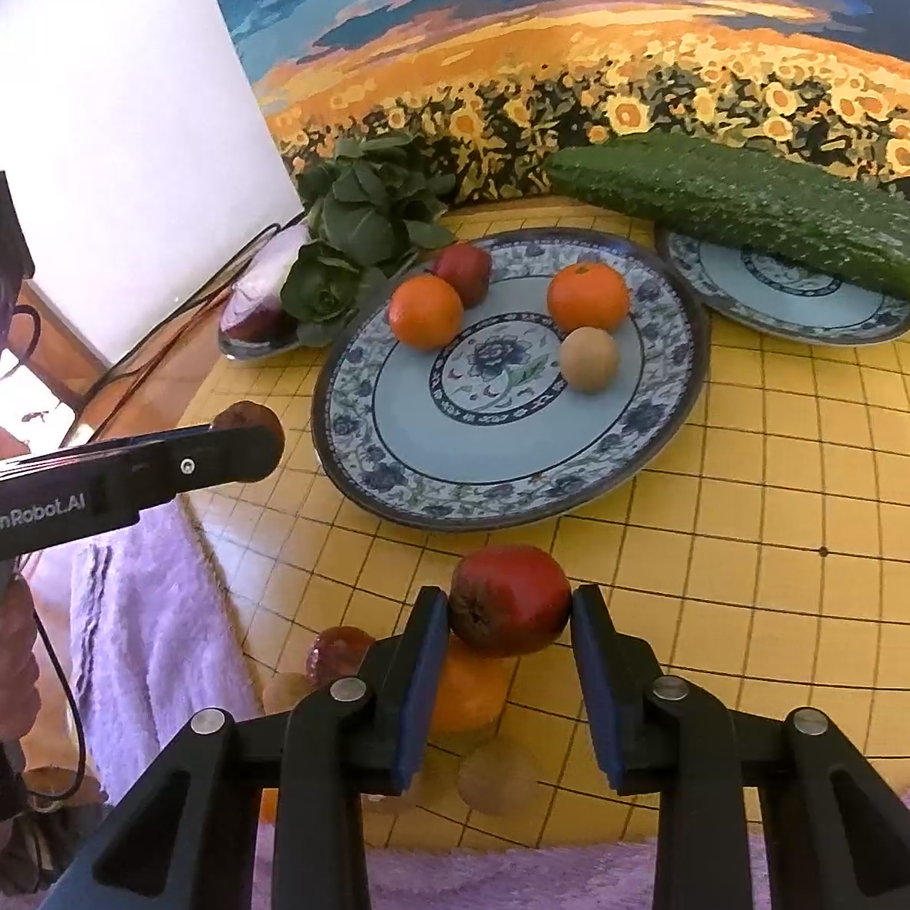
estimated depth of the blue patterned plate near (474, 434) ... 18.9 centimeters
the red apple near (509, 604) width (real) ... 3.0 centimeters
